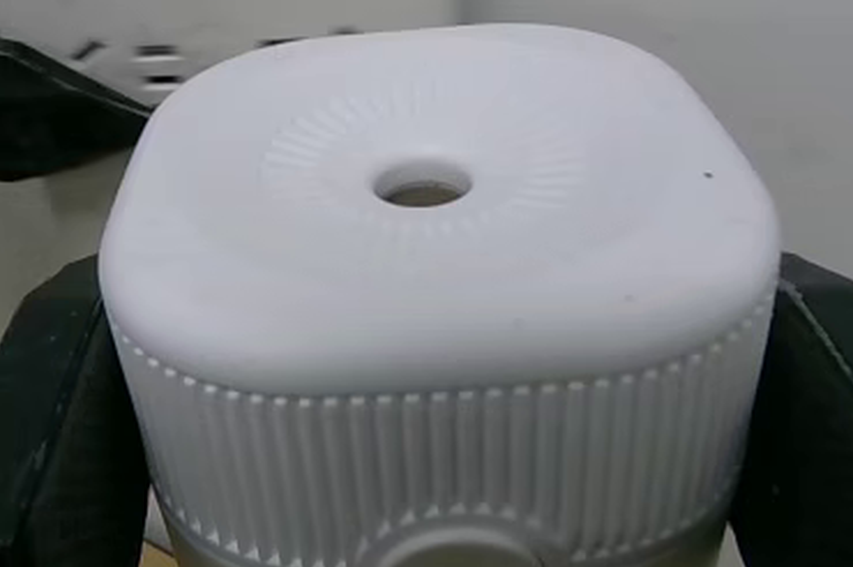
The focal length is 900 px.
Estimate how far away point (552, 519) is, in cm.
6.8
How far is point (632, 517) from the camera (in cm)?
7.0
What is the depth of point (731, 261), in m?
0.066
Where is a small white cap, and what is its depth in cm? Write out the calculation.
Pixel: (441, 280)
Endpoints: (129, 383), (764, 337)
Size in the image = √((764 - 129)² + (383 - 337)²) = 637 px
Physical size ≈ 4.9 cm
Depth = focal length × physical size / size in the image = 900 × 4.9 / 637 = 6.9 cm
